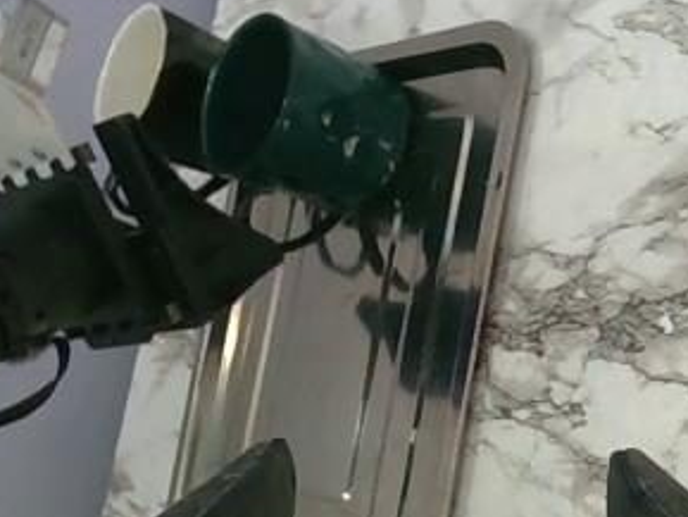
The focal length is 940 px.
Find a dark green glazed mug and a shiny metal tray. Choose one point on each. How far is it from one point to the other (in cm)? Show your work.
Dark green glazed mug: at (308, 122), depth ~ 48.0 cm
Shiny metal tray: at (344, 356), depth ~ 53.7 cm
Offset across the image ~ 12.1 cm
Depth offset = 53.7 - 48.0 = 5.7 cm
Distance = sqrt(offset across the image**2 + depth offset**2) = sqrt(12.1**2 + 5.7**2) = 13.4 cm
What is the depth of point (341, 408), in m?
0.53
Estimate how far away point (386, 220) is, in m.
0.53
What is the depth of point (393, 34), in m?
0.56
